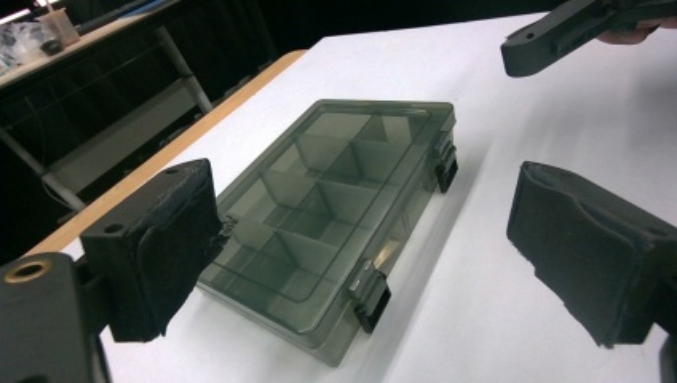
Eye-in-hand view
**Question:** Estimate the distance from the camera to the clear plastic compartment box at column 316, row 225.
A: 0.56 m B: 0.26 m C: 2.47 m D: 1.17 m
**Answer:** B

